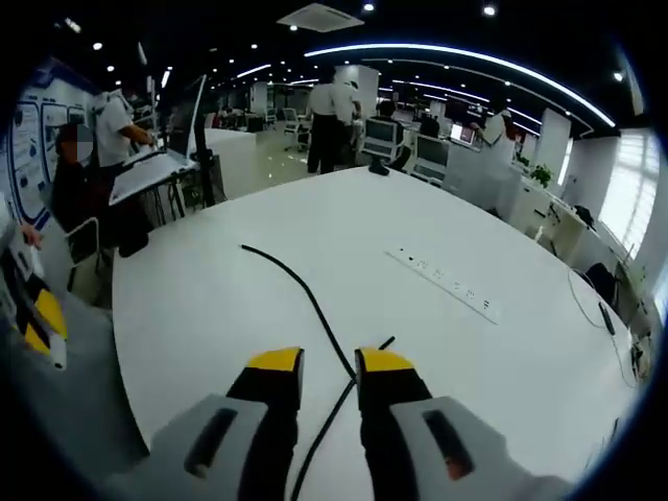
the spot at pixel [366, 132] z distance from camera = 2.39 m
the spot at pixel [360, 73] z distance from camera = 4.06 m
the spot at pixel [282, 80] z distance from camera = 4.47 m
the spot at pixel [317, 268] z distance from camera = 0.42 m
